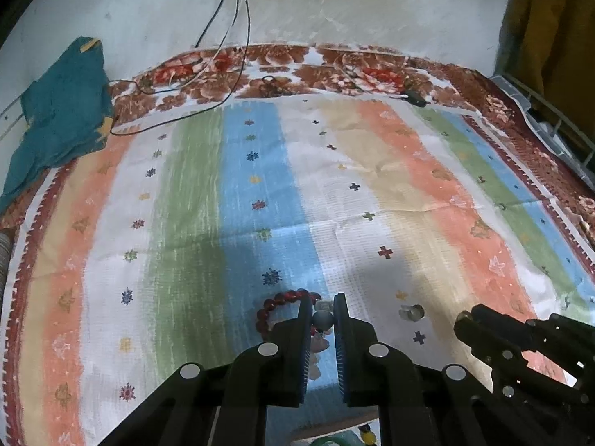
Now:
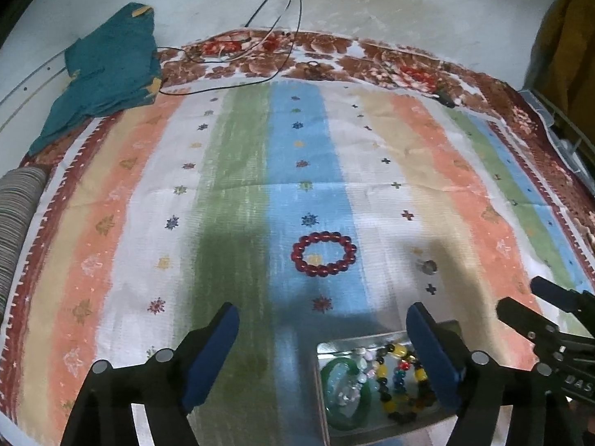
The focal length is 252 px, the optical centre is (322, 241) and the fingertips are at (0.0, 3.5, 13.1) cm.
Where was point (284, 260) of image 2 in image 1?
[248, 332]
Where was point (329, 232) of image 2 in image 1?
[294, 291]
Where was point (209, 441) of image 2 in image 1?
out of view
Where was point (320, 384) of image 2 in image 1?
out of view
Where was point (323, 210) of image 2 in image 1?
[286, 263]
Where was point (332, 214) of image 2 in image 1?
[297, 267]
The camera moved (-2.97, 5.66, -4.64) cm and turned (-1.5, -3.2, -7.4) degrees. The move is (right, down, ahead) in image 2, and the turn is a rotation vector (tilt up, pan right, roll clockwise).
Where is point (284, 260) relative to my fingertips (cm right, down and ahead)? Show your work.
Match in image 1: (248, 332)
Lens distortion: too large to triangulate
Depth ≈ 29.7 cm
Right of the camera = (x − centre x) × depth ÷ focal length = (284 − 322) × 29.7 ÷ 252 = -4.5 cm
Down from the camera = (y − centre y) × depth ÷ focal length = (260 − 241) × 29.7 ÷ 252 = 2.2 cm
Offset = (right, down, depth) − fingertips = (-4.5, 2.2, 29.7) − (0.0, 3.5, 13.1) = (-4.5, -1.3, 16.6) cm
Would the fingertips close on that exact spot? no
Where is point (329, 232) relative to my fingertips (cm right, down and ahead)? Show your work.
Match in image 1: (294, 291)
Lens distortion: small
With the camera's turn undone = (294, 291) rotated by (1.5, 3.2, 7.4) degrees = (303, 281)
Parallax in y = 281 − 232 = 49 px
Pixels from centre = 281 − 241 = 40 px
Depth = (focal length × move down − pixels from centre × move ahead) ÷ parallax = (252 × 5.66 − 40 × (-4.64)) ÷ 49 = (1426.32 − (-185.6)) ÷ 49 = 1611.92 ÷ 49 = 32.9 cm
Right of the camera = (x − centre x) × depth ÷ focal length = (329 − 322) × 32.9 ÷ 252 = 0.9 cm
Down from the camera = (y − centre y) × depth ÷ focal length = (232 − 241) × 32.9 ÷ 252 = -1.2 cm
Offset = (right, down, depth) − fingertips = (0.9, -1.2, 32.9) − (0.0, 3.5, 13.1) = (0.9, -4.7, 19.8) cm
Would the fingertips close on that exact spot? no
